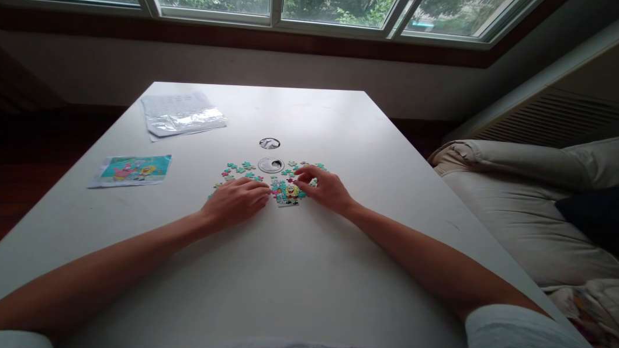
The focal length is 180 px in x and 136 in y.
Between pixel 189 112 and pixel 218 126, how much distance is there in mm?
128

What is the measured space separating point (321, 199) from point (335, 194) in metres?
0.030

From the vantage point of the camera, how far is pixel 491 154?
118.6cm

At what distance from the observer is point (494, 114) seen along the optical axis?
1725 mm

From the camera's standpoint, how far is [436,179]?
0.564 meters

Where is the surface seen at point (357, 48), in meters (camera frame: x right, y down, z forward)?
(0.364, -1.294, 1.381)

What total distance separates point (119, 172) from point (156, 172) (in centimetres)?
8.4

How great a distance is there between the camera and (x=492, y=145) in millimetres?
1212

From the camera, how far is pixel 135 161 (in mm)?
388

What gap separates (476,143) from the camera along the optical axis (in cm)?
124.3

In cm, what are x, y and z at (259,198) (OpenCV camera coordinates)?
(-9.9, 6.3, 35.1)

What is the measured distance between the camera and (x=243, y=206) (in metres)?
0.315

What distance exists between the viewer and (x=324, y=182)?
0.360 meters

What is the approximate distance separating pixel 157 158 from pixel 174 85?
0.498 m

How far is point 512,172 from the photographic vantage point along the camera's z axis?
48.71 inches

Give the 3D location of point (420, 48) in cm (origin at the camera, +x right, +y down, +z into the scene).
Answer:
(82.4, -125.9, 142.8)
